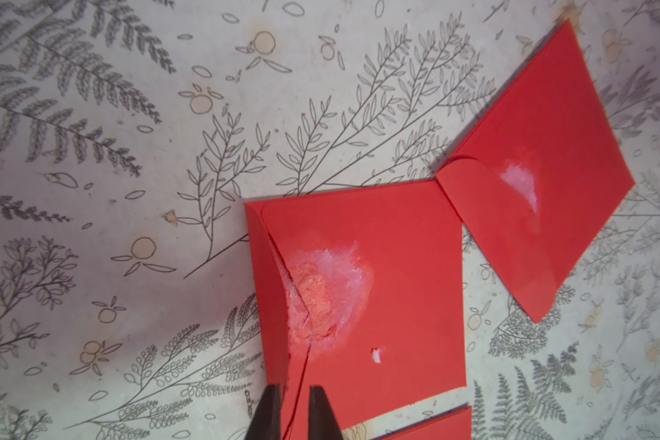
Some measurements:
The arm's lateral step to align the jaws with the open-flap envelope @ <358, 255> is 25 millimeters right.
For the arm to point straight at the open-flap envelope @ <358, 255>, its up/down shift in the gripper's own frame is 17 millimeters up.
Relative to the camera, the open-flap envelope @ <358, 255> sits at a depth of 136 millimeters.
